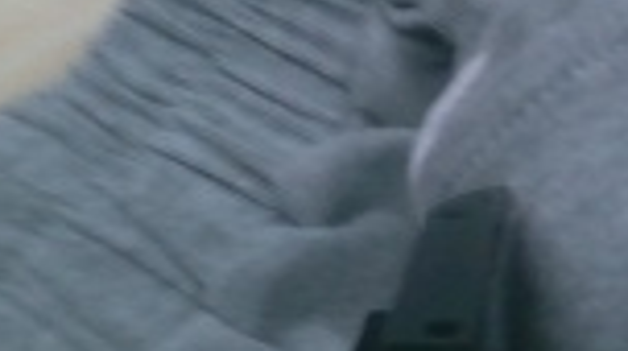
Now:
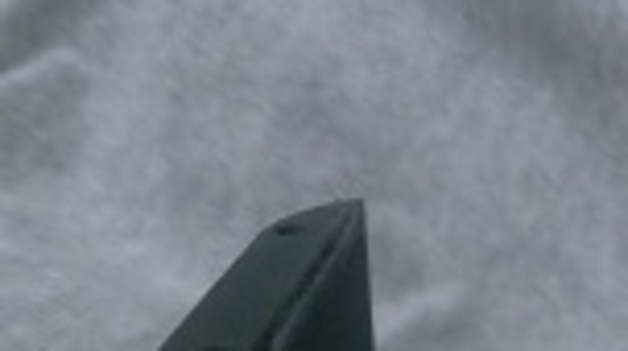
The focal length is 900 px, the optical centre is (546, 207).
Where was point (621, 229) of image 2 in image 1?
out of view
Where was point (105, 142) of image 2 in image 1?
hidden
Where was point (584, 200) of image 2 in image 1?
out of view
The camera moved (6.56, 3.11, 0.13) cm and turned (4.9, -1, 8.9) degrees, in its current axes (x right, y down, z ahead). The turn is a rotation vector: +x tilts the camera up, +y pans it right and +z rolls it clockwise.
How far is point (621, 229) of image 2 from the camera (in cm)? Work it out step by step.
Match in image 1: out of view, so can't triangulate
Depth ≈ 14.6 cm
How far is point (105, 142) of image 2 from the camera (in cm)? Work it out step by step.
Match in image 1: hidden, so can't triangulate
Depth ≈ 14.5 cm
